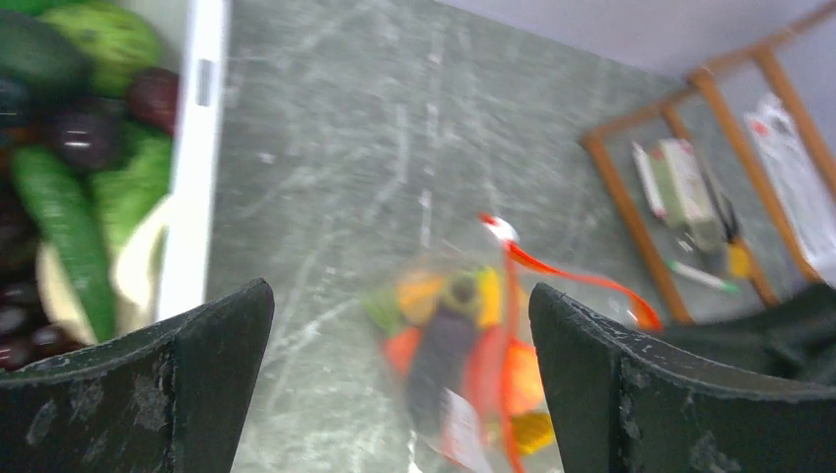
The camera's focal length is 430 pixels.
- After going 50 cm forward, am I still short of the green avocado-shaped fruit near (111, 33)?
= Nope.
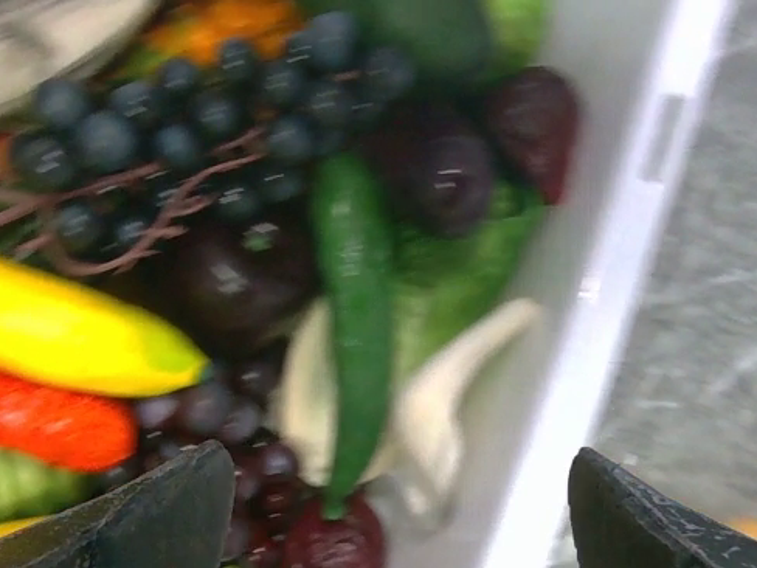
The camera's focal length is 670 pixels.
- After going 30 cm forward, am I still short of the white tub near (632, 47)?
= Nope.
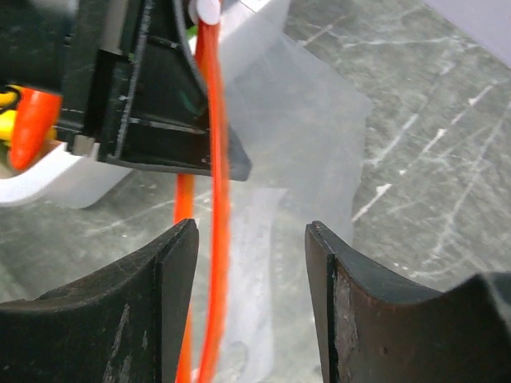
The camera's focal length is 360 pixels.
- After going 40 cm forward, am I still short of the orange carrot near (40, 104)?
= Nope.
